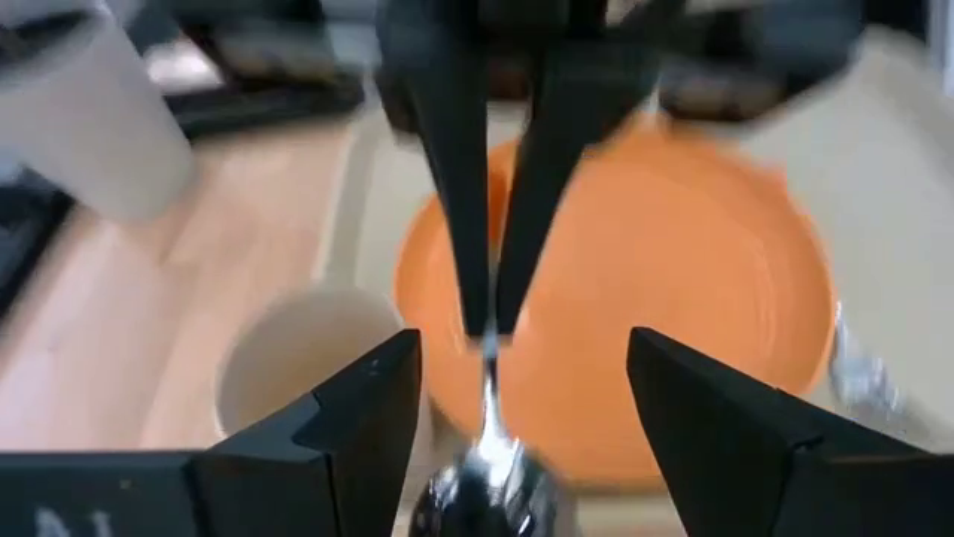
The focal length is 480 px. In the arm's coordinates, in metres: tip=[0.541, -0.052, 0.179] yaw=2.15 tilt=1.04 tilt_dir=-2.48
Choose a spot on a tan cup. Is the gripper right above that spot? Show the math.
Tan cup: at (325, 325)
Spot straight below the gripper: (550, 522)
Error right in the image ≈ -0.094 m
Error up in the image ≈ 0.067 m
Image right, in the arm's axes = (cos(yaw), sin(yaw)) = (cos(2.15), sin(2.15)) = (-0.547, 0.837)
Image up, in the arm's axes = (-sin(yaw), cos(yaw)) = (-0.837, -0.547)
Move = error right * image right + error up * image up = -0.094 * (-0.547, 0.837) + 0.067 * (-0.837, -0.547) = (-0.005, -0.115) m
New position = tip + move = (0.541, -0.052) + (-0.005, -0.115) = (0.536, -0.167) m
Distance to move = sqrt((-0.005)^2 + (-0.115)^2) = 0.115 m
Lined up (within 0.02 m)? 0.115 >= 0.02, so no
